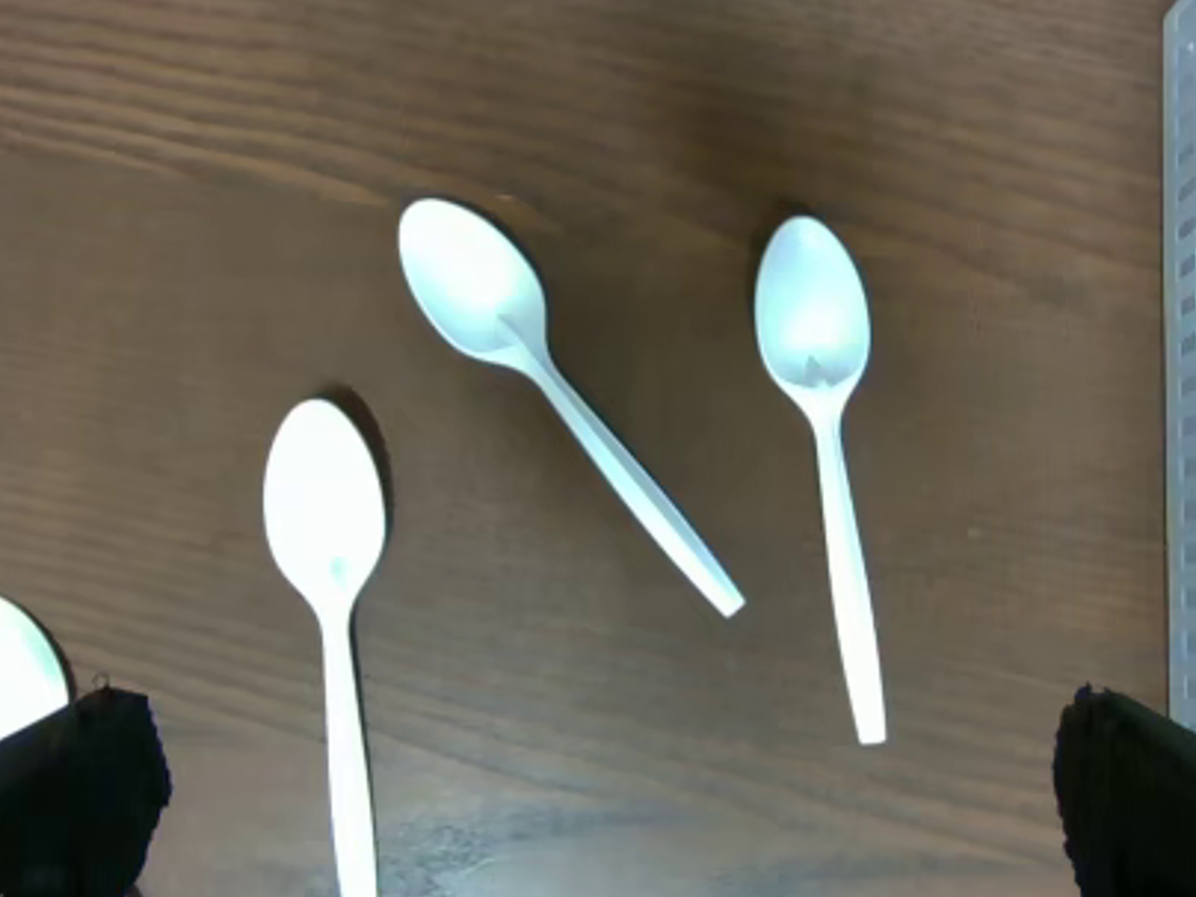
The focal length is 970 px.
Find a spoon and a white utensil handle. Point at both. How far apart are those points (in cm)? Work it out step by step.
Spoon: pixel (475, 282), depth ≈ 32.1 cm
White utensil handle: pixel (836, 489), depth ≈ 31.4 cm
Difference in the image plane ≈ 13.7 cm
Depth difference = 32.1 − 31.4 = 0.7 cm
Total distance = √(difference in the image plane² + depth difference²) = √(13.7² + 0.7²) = 13.7 cm
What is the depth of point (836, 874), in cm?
29.1
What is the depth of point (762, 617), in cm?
30.7
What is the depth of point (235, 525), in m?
0.315
